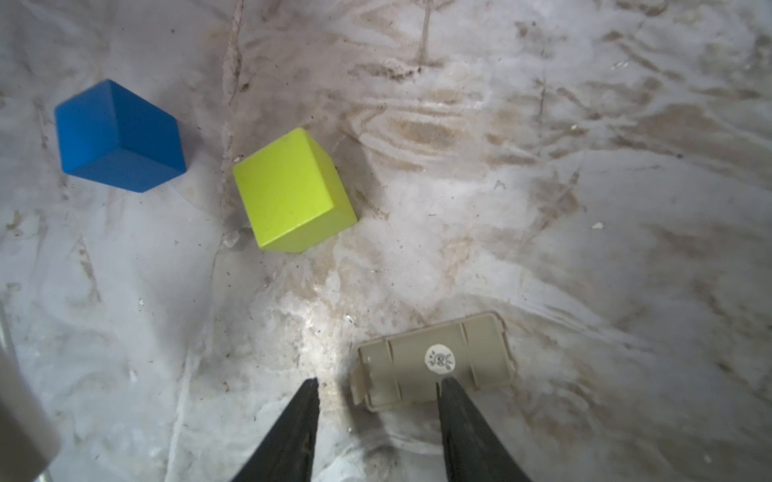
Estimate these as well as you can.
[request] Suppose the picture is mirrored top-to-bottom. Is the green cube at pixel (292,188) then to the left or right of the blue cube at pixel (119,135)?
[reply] Right.
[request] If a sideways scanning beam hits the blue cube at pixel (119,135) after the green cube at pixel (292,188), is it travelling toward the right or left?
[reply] Left.
